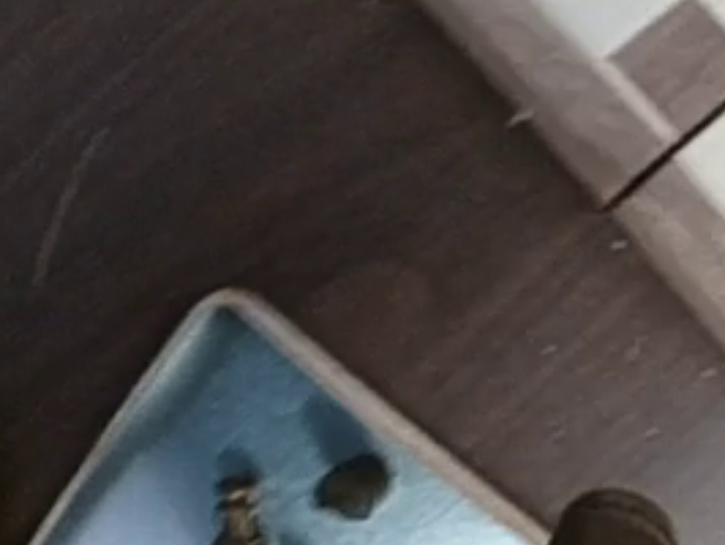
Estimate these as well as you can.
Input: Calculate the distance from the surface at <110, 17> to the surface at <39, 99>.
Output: 3.4 cm.
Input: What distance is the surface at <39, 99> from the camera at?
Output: 27.8 cm.
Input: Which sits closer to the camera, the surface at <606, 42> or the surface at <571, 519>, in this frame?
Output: The surface at <571, 519>.
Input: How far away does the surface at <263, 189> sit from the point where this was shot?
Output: 26.3 cm.
